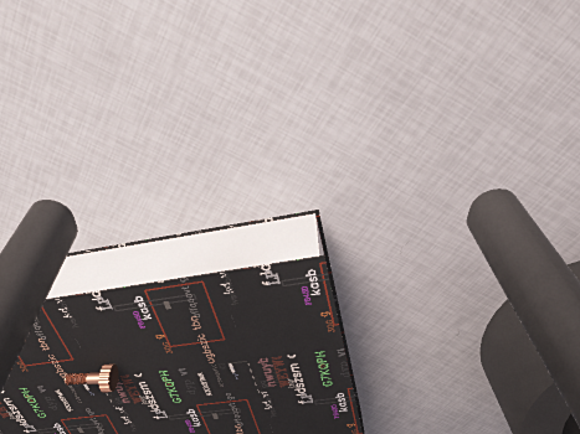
[request] Which one is more in the foreground, the book @ (183, 356) or the spot at pixel (286, 262)?
[reply] the spot at pixel (286, 262)
[request] the depth at the bolt @ (103, 378)?
[reply] roughly 8.2 inches
[request] Which is the more faraway one, the spot at pixel (324, 272) or the spot at pixel (150, 387)?
[reply] the spot at pixel (150, 387)
[request] How far does the spot at pixel (553, 230) lie from the point of view of this shot?
[reply] roughly 8.7 inches
[request] How far back from the lens is the spot at pixel (31, 164)?
[reply] roughly 7.9 inches
[request] Calculate the distance from the book @ (183, 356) to the spot at pixel (508, 141).
[reply] roughly 6.7 inches
